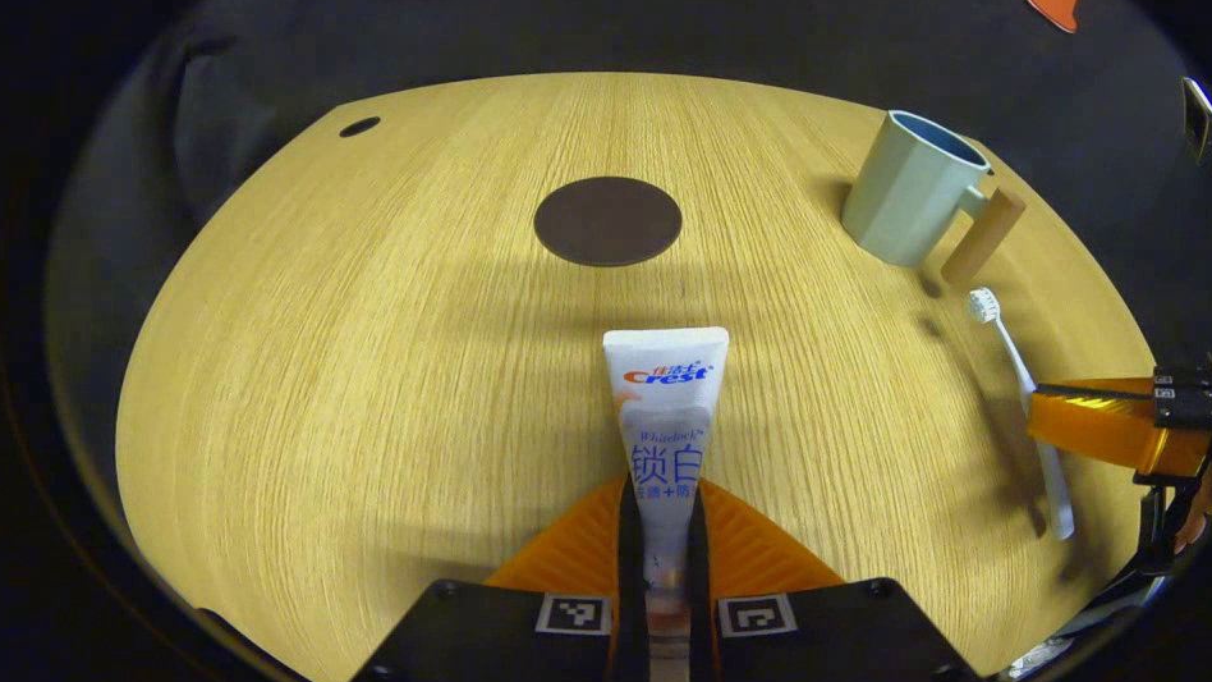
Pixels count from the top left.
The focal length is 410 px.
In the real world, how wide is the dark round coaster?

Around 95 mm across.

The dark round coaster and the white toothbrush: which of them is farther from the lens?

The dark round coaster sits farther back.

